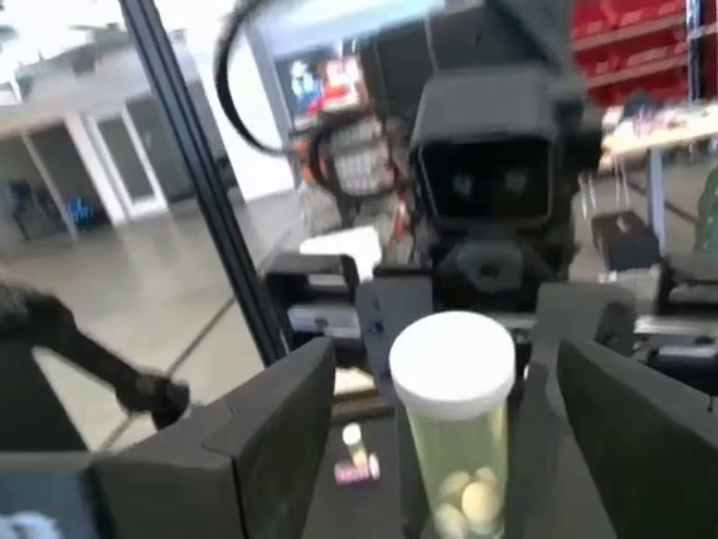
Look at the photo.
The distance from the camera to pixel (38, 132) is 506.9 centimetres.
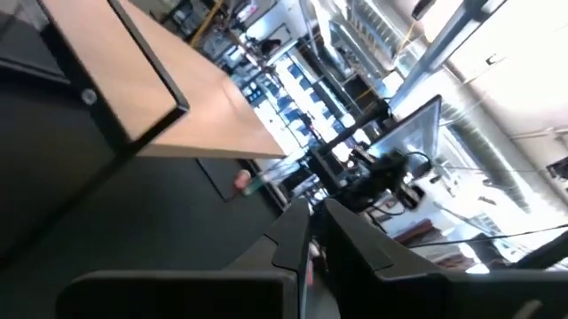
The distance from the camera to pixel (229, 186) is 57.3 centimetres.
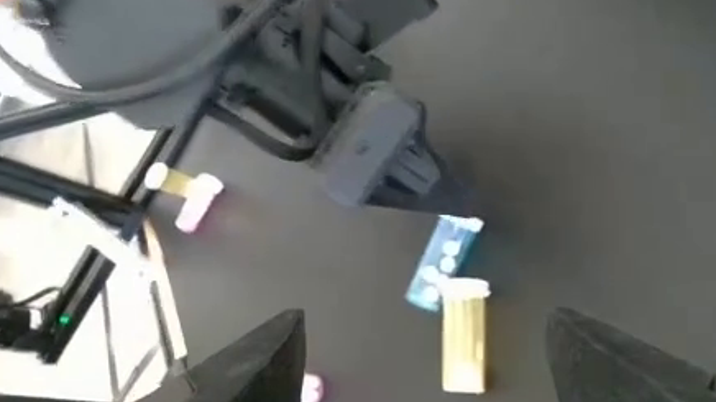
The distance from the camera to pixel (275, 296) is 45.3 centimetres.
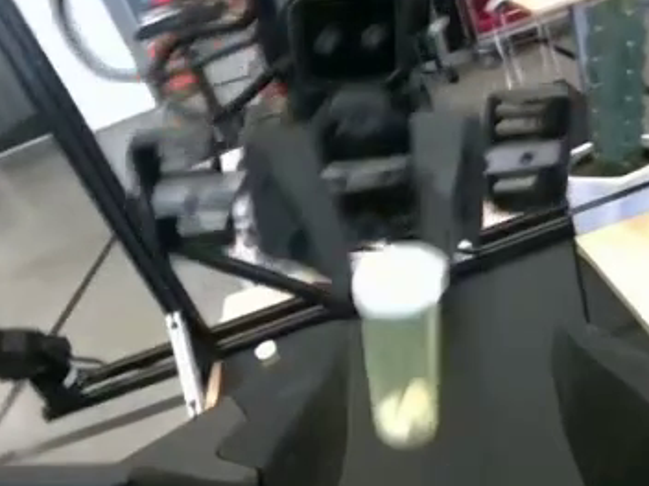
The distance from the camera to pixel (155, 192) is 24.5 centimetres.
